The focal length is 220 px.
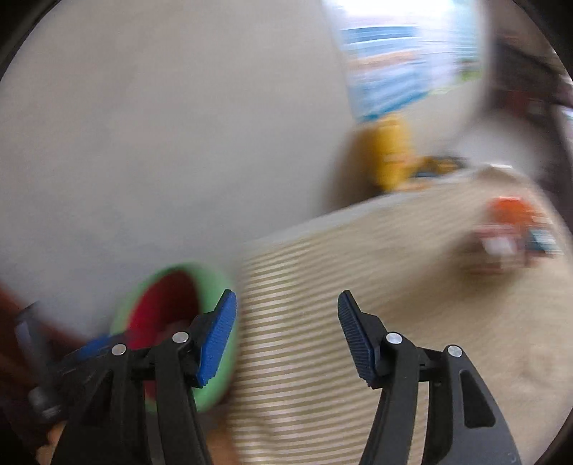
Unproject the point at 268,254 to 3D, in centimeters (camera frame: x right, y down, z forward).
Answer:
(-2.6, 1.9, 31.1)

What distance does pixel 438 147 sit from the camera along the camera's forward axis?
88.9 cm

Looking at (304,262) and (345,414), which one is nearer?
(345,414)

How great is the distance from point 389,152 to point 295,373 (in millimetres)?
596

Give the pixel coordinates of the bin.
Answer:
(222, 275)

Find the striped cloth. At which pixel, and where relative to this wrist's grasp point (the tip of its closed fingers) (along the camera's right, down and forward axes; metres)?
(322, 304), offset (0.041, 0.037, 0.119)

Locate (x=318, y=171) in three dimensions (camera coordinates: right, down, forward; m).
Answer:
(0.083, -0.186, 0.567)

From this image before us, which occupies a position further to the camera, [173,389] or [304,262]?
[304,262]

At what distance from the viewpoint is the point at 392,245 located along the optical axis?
261mm

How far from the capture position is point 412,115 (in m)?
0.636

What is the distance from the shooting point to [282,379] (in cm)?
20.9

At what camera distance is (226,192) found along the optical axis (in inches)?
18.09

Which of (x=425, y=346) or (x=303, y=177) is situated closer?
(x=425, y=346)

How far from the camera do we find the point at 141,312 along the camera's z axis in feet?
1.099

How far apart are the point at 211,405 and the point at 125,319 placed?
22.9cm

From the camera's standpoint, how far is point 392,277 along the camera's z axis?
9.37 inches

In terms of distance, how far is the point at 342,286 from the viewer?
0.831 ft

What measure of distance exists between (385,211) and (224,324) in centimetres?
27.1

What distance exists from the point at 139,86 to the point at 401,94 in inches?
29.10
